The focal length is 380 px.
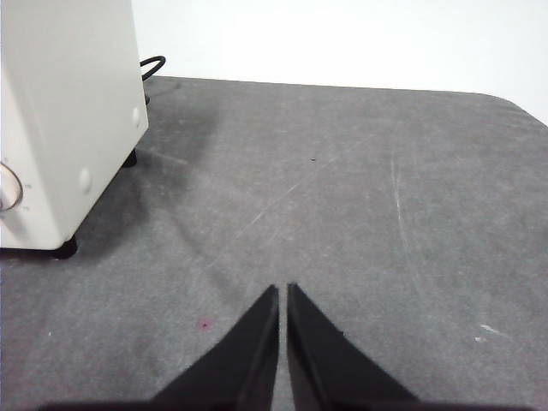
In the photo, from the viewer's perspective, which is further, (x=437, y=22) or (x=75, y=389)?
(x=437, y=22)

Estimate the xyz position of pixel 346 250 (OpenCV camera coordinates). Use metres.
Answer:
(0.053, 0.038, 0.314)

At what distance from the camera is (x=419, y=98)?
0.655 metres

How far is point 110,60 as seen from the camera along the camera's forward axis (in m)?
0.306

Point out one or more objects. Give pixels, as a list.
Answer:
- black power cable (157, 67)

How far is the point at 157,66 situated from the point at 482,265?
516 mm

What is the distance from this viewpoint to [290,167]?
42.6 cm

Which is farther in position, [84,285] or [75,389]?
[84,285]

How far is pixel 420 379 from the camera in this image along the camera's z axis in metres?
0.224

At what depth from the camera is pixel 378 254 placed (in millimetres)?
312

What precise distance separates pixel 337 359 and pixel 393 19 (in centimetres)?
64.3

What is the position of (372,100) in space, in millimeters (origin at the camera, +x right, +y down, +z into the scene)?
(149, -169, 630)

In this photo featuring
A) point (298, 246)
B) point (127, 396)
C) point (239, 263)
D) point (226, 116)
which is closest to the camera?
point (127, 396)

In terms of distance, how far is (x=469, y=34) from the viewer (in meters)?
0.617

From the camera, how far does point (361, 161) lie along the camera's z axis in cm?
44.9

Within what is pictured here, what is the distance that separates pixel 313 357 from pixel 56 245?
0.233m

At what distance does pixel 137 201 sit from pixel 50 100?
0.138m

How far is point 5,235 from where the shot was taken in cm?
24.7
